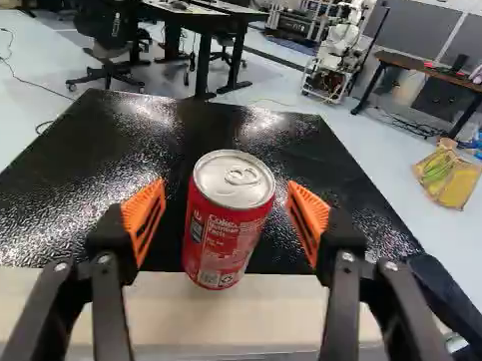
[request] What's the actual width across the red can at column 227, row 241? In mm, please.
[reply] The red can at column 227, row 241: about 51 mm.
